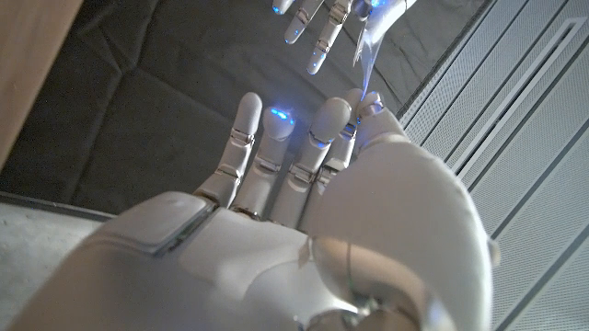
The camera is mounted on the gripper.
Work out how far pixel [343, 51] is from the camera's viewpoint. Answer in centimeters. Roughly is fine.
60 centimeters
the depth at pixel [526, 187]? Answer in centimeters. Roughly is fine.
102 centimeters
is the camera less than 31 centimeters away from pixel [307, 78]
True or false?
False
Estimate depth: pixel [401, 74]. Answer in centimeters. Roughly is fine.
72 centimeters
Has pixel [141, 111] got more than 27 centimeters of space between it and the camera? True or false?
True
